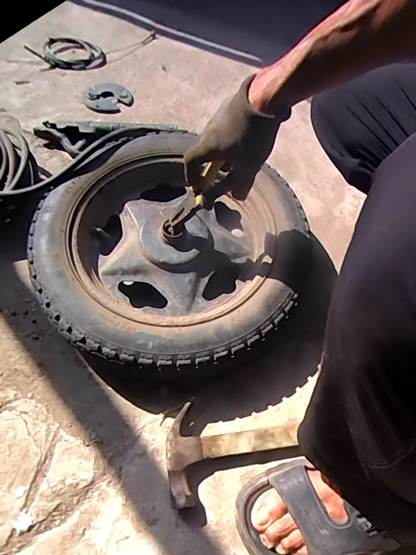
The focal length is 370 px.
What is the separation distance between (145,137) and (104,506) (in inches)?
23.00

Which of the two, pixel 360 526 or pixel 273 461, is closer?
pixel 360 526

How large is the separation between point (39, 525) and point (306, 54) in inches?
24.18

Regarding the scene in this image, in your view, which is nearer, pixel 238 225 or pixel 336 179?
pixel 238 225

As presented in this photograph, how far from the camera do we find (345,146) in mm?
532

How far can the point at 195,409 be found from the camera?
1.718 feet

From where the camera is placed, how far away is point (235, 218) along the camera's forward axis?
26.26 inches

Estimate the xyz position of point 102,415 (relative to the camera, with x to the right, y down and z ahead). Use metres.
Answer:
(-0.149, 0.195, 0.525)

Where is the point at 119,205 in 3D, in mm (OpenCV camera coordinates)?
(-154, -125, 641)

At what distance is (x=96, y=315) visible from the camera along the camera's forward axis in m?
0.501

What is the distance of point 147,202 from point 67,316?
25.2 centimetres

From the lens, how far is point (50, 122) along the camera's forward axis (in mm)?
760

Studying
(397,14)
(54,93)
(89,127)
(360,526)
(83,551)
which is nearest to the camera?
(397,14)

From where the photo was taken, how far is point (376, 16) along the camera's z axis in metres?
0.354

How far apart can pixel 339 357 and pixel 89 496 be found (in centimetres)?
42.5

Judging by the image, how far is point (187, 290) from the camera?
0.563 metres

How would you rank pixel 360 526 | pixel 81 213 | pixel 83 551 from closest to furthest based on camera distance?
pixel 360 526 < pixel 83 551 < pixel 81 213

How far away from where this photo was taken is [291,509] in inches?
16.56

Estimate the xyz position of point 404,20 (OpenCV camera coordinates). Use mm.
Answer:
(186, -242, 349)

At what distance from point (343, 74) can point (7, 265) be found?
0.569 m

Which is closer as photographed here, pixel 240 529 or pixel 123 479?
pixel 240 529

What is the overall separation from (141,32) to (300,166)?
72.6cm

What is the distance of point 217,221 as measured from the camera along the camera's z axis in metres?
0.645
